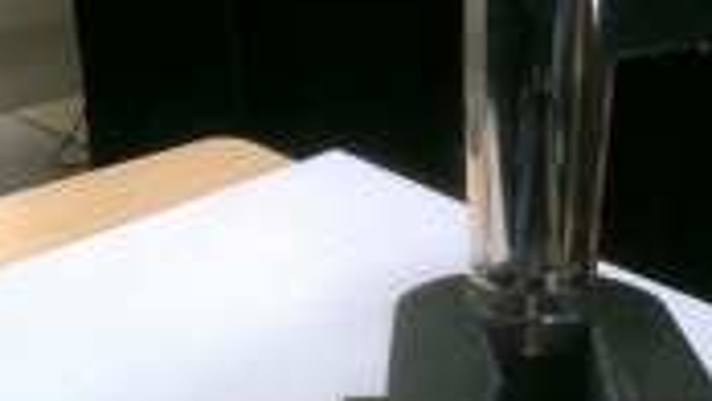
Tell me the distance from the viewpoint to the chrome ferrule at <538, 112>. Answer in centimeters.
7 centimeters
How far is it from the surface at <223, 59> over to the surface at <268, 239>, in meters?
1.07 meters
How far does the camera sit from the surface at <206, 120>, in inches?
61 inches
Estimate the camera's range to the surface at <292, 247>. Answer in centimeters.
48 centimeters
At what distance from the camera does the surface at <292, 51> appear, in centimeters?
141 centimeters
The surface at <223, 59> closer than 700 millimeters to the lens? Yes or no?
no
